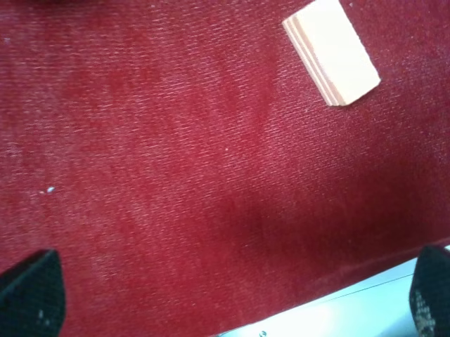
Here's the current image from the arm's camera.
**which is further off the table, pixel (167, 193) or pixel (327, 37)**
pixel (327, 37)

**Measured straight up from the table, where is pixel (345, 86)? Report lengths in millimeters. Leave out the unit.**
33

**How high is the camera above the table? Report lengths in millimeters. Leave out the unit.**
288

